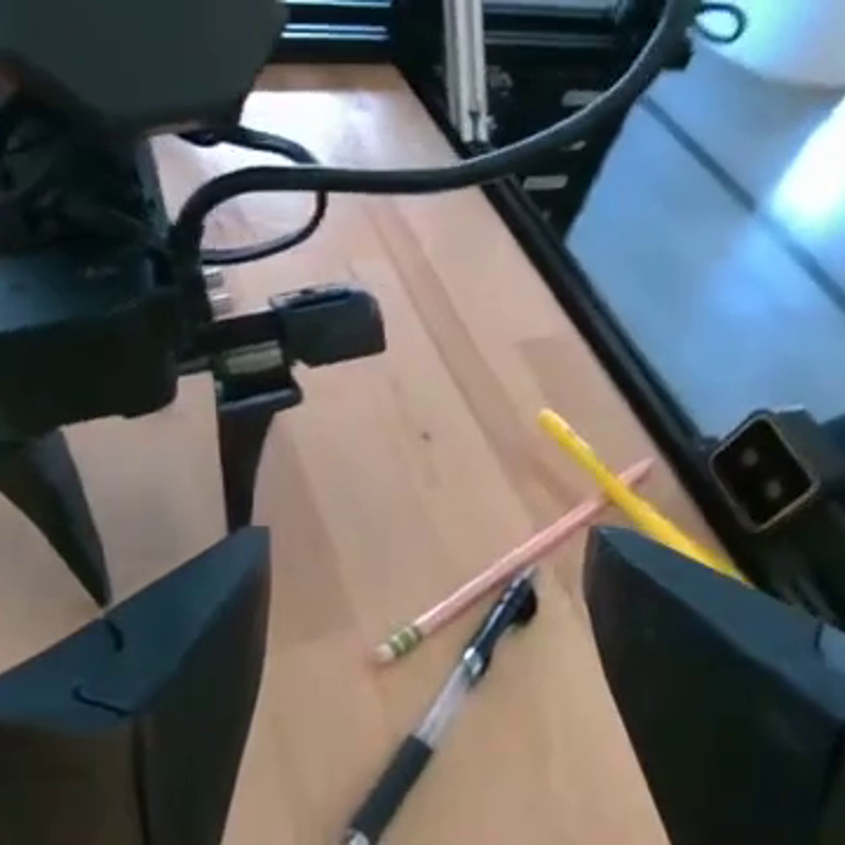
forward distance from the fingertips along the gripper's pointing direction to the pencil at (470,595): 18.9 centimetres
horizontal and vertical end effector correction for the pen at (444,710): 3.2 centimetres to the right; 14.8 centimetres down
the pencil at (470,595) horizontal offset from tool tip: 4.8 centimetres to the right
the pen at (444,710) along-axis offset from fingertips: 14.4 centimetres
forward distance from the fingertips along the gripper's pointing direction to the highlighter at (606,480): 24.0 centimetres
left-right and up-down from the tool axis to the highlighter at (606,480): 12.0 centimetres to the right; 9.3 centimetres down
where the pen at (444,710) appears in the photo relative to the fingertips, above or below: below
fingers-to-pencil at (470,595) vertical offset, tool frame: 12.5 centimetres down
